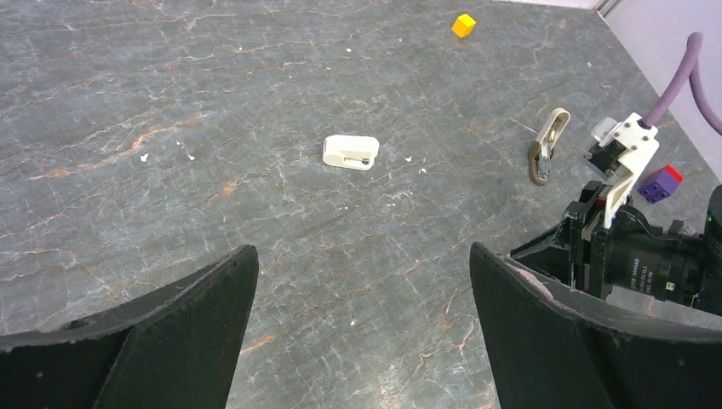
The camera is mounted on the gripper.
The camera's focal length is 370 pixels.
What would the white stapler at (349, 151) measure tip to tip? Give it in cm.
6.5
